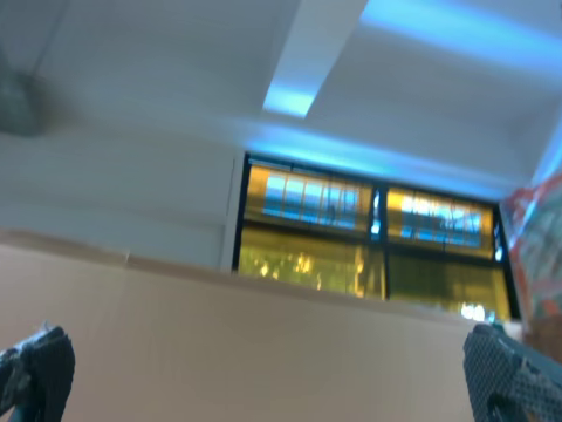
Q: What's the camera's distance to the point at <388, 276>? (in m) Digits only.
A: 1.99
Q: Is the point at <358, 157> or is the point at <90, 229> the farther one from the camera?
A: point at <358, 157>
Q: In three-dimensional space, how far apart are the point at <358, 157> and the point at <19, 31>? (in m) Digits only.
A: 1.70
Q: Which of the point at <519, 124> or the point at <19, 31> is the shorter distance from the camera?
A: point at <19, 31>
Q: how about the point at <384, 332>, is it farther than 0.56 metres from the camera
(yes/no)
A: yes
